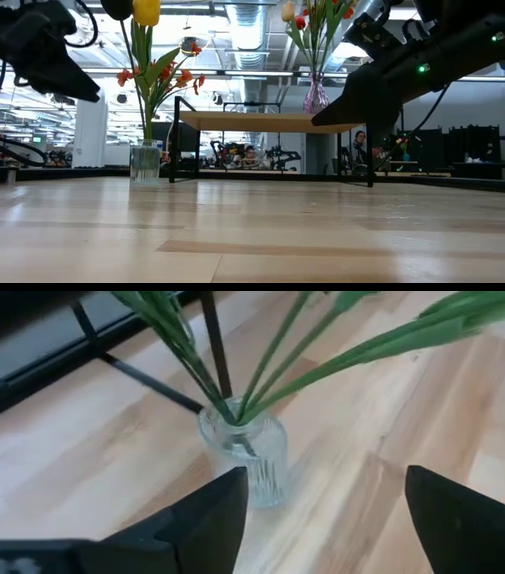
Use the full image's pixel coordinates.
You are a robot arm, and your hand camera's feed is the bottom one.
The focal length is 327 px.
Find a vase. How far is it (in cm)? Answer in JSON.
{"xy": [245, 454], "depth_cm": 21.2}
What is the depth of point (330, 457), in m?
0.295
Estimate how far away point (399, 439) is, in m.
0.310
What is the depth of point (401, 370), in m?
0.376
